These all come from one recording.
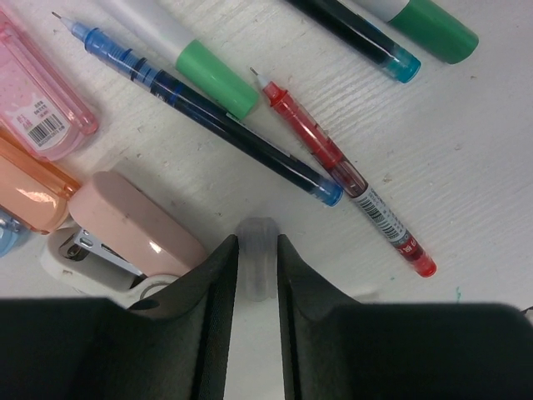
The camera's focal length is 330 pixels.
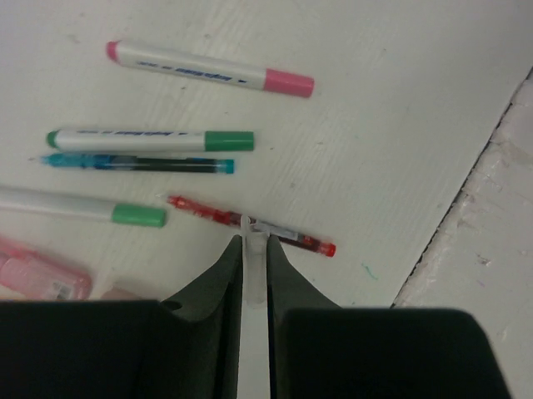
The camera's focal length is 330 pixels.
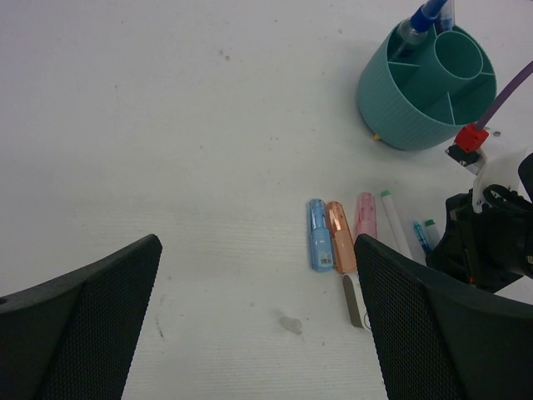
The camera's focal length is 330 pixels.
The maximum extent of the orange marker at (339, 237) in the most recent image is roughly 8.4 centimeters.
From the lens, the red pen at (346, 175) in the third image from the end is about 13.3 centimeters away.
